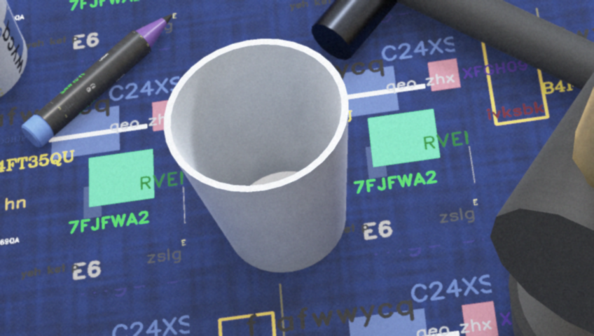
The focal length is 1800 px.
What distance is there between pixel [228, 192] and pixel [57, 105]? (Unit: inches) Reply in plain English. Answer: I get 7.0 inches.
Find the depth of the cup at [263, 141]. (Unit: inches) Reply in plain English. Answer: About 36.0 inches.
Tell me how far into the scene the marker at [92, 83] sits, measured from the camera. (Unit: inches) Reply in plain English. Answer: Maybe 38.3 inches.
